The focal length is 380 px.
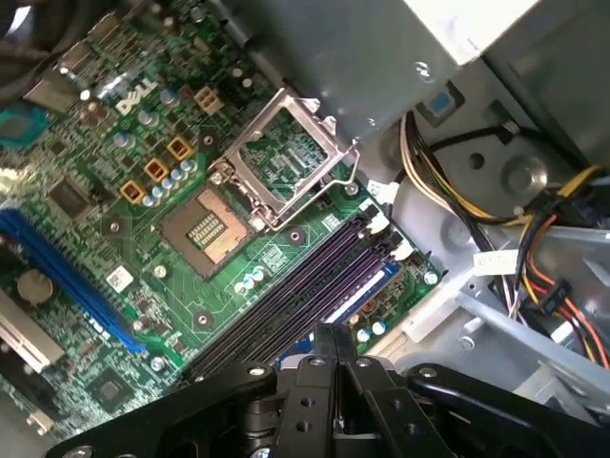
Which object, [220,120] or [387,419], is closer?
[387,419]

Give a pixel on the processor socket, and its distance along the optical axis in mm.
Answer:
(285, 162), 220 mm

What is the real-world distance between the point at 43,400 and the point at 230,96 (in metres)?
0.214

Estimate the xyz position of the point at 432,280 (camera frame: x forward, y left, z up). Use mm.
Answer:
(227, -76, -28)

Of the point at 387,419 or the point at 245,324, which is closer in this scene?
the point at 387,419

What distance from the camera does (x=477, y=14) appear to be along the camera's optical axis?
0.256 ft

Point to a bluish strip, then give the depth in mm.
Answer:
(360, 293), 202 mm

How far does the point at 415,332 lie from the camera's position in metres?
0.237

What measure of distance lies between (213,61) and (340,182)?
10.2 centimetres

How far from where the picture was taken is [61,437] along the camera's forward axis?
23.0cm

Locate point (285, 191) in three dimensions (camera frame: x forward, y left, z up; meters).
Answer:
(0.221, 0.012, 0.025)

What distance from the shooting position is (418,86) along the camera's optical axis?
0.101 m

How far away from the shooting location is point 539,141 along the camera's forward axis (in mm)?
233

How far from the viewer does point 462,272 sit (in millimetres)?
238

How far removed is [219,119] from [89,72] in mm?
79

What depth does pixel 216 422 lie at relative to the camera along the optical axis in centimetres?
9.6

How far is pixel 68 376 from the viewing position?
22.7 cm

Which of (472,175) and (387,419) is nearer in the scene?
(387,419)

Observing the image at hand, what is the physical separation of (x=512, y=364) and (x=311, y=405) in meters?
0.209
